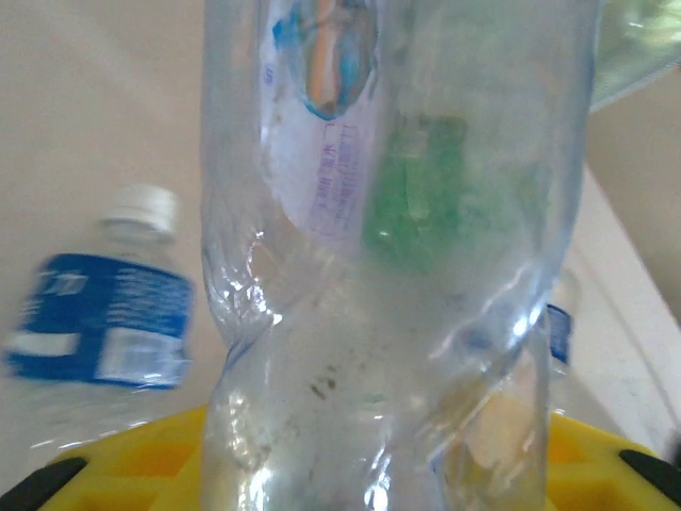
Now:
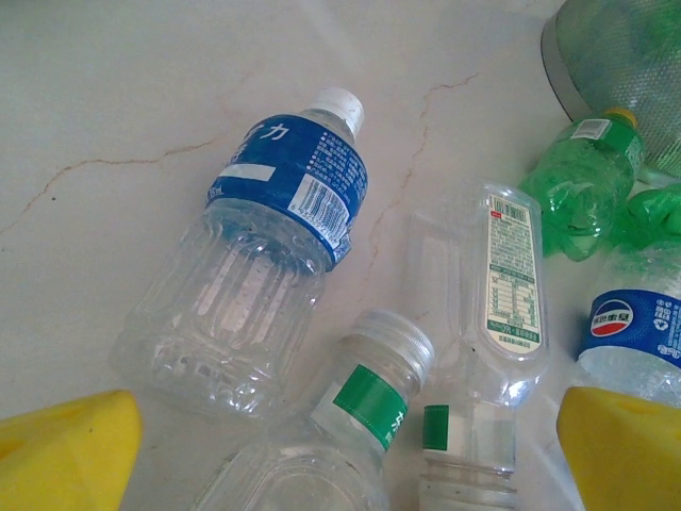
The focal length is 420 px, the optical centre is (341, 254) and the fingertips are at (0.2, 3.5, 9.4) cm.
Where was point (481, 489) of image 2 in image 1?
out of view
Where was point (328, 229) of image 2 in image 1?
[155, 372]
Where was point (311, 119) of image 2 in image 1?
[101, 254]
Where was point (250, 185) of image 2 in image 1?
[52, 362]
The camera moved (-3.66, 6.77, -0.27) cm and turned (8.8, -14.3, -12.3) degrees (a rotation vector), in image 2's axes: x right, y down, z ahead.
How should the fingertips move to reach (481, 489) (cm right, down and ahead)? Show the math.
Same point in image 1: out of view, so can't triangulate
Estimated depth ≈ 16.5 cm
Right of the camera = (x − centre x) × depth ÷ focal length = (481 − 341) × 16.5 ÷ 420 = 5.5 cm
Down from the camera = (y − centre y) × depth ÷ focal length = (489 − 254) × 16.5 ÷ 420 = 9.2 cm
From the fingertips = (right, down, depth) − fingertips = (5.5, 9.2, 16.5) − (0.2, 3.5, 9.4) = (5.3, 5.7, 7.1) cm
Is that point where the fingertips would close? no
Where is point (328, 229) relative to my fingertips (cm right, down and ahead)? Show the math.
Same point in image 1: (155, 372)
Lens distortion: small
With the camera's turn undone = (155, 372) rotated by (-8.8, 14.3, 12.3) degrees = (238, 401)
Disparity in y = 401 − 229 = 172 px
Pixels from centre = 401 − 254 = 147 px
Depth = (focal length × move down − pixels from centre × move ahead) ÷ disparity = (420 × 6.77 − 147 × (-0.27)) ÷ 172 = (2843.4 − (-39.69)) ÷ 172 = 2883.09 ÷ 172 = 16.8 cm
Right of the camera = (x − centre x) × depth ÷ focal length = (328 − 341) × 16.8 ÷ 420 = -0.5 cm
Down from the camera = (y − centre y) × depth ÷ focal length = (229 − 254) × 16.8 ÷ 420 = -1.0 cm
From the fingertips = (right, down, depth) − fingertips = (-0.5, -1.0, 16.8) − (0.2, 3.5, 9.4) = (-0.7, -4.5, 7.4) cm
Is that point where the fingertips would close? no
